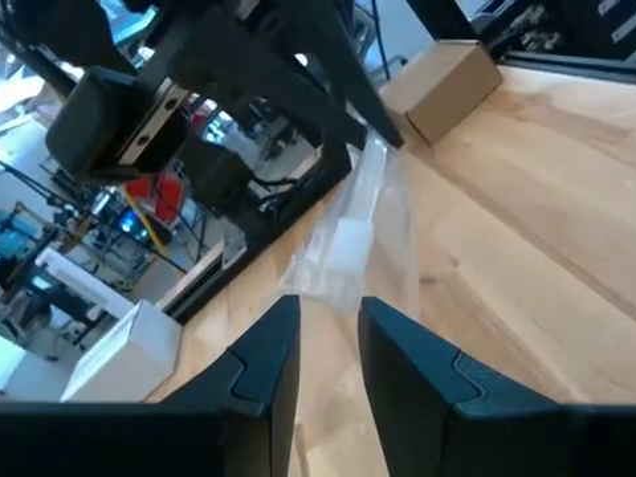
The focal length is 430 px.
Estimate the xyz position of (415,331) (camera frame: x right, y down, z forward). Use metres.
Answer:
(0.019, 0.018, 0.083)

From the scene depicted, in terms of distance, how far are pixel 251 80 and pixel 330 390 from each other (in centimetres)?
26.7

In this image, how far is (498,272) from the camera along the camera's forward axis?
309mm

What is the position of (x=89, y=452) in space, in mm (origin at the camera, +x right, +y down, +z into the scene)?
(-19, 18, 34)

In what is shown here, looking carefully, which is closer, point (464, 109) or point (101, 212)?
point (464, 109)

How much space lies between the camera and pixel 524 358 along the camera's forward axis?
254mm

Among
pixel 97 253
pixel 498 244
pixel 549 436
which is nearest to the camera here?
pixel 549 436

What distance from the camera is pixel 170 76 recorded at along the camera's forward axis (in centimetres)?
14.8

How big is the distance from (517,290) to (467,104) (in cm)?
26.1

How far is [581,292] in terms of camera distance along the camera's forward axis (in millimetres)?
256

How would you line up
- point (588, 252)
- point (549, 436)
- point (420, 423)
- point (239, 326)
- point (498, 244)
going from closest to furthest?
1. point (549, 436)
2. point (420, 423)
3. point (588, 252)
4. point (498, 244)
5. point (239, 326)

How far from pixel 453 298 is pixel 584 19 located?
0.455 meters

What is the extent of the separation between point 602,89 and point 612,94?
0.015 meters

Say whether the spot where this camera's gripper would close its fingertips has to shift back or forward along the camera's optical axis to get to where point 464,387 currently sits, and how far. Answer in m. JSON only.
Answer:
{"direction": "back", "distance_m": 0.047}

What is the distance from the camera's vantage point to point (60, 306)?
3628 mm

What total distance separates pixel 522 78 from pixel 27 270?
12.951 ft

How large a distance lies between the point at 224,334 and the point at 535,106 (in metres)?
0.426

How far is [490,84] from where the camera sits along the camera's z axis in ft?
1.543

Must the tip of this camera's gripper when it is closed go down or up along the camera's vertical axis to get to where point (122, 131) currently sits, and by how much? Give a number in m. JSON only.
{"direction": "up", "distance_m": 0.063}

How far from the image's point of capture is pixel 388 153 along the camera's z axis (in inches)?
5.89

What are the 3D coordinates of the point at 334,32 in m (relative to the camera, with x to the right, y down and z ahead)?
(0.005, -0.069, 0.143)

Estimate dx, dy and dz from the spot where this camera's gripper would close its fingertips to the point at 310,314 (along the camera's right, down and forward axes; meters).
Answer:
(-0.012, 0.058, 0.329)

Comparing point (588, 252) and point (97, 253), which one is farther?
point (97, 253)

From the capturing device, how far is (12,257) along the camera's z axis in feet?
11.307

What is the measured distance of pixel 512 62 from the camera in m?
0.483

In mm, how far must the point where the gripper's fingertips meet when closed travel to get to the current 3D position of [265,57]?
93
